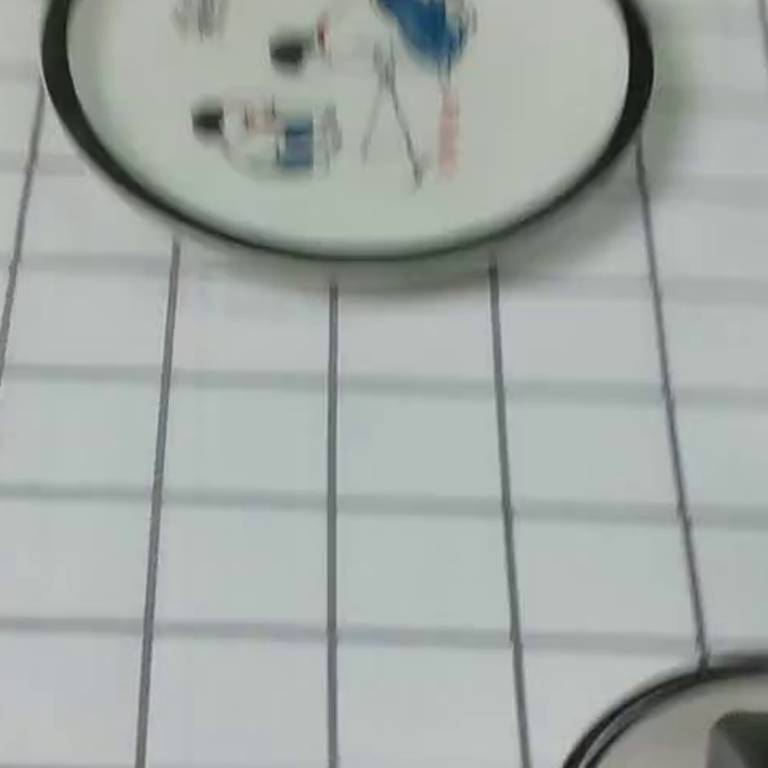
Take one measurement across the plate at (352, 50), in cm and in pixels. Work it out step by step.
True size ~ 18.9 cm
Edges: (41, 54), (651, 76)
Size in the image = sqrt((651 - 41)**2 + (76 - 54)**2) = 610 px
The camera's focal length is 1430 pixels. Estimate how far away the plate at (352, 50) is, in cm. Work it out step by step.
Depth = focal length * true size / size in the image = 1430 * 18.9 / 610 = 44.3 cm
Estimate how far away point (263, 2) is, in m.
0.482
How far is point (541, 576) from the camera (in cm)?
38.2
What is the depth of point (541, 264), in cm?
43.6
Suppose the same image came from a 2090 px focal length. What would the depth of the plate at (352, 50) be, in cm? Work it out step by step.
Depth = focal length * true size / size in the image = 2090 * 18.9 / 610 = 64.8 cm
